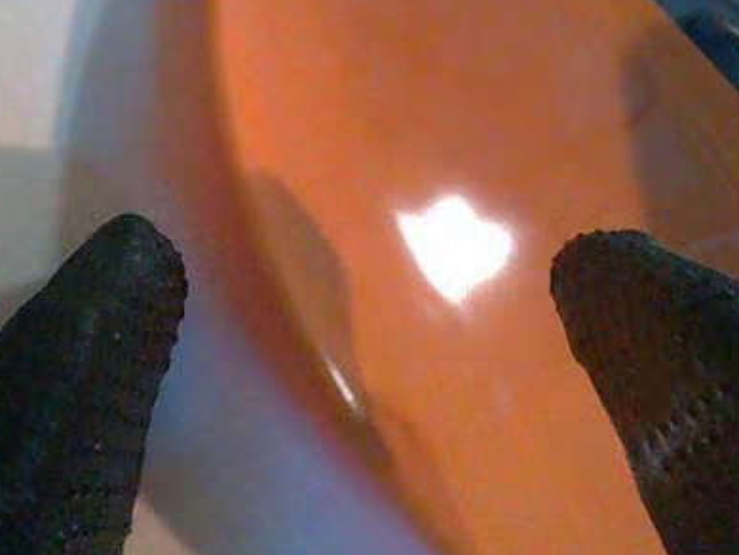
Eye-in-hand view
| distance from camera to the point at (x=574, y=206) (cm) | 19.5 |
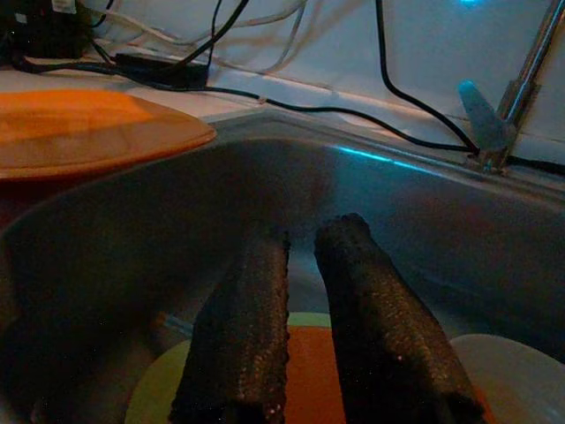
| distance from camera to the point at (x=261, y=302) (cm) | 6.5 |
